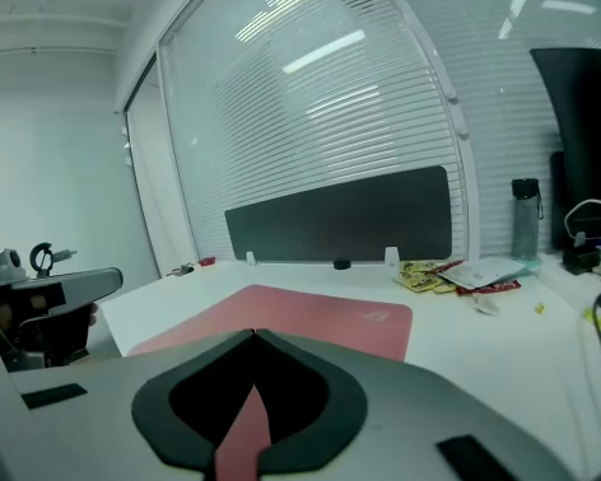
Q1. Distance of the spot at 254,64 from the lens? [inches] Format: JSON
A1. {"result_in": 22.7}

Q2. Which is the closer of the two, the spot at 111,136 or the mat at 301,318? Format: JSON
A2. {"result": "mat at 301,318"}

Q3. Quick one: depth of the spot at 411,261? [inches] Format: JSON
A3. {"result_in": 20.6}

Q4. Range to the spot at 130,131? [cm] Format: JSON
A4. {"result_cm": 124.9}

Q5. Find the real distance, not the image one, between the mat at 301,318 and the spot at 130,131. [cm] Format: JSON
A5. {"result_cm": 221.9}

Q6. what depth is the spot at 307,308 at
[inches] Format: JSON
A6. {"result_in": 16.4}

